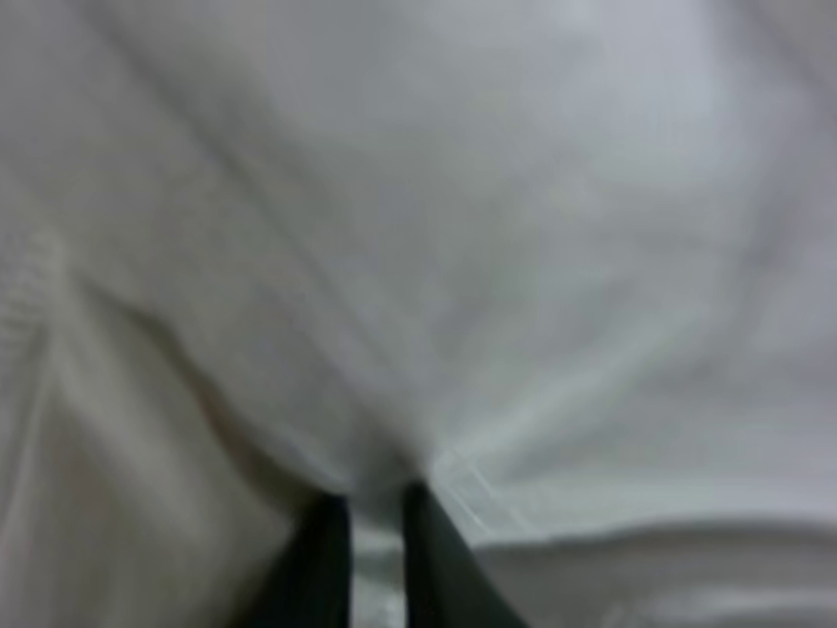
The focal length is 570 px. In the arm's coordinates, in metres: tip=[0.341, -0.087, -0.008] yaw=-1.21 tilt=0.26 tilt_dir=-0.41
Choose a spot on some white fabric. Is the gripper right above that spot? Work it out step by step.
White fabric: at (515, 241)
Spot straight below the gripper: (366, 486)
Error right in the picture ≈ 0.027 m
Error up in the picture ≈ 0.043 m
Picture right, in the arm's axes = (cos(yaw), sin(yaw)) = (cos(-1.21), sin(-1.21)) = (0.353, -0.936)
Picture up, in the arm's axes = (-sin(yaw), cos(yaw)) = (0.936, 0.353)
Move = error right × picture right + error up × picture up = 0.027 × (0.353, -0.936) + 0.043 × (0.936, 0.353) = (0.050, -0.010) m
Goal = tip + move = (0.341, -0.087) + (0.050, -0.010) = (0.391, -0.097) m
Length of the move = √(0.050² + (-0.010)²) = 0.051 m
Lined up (within 0.02 m)? 0.051 ≥ 0.02, so no
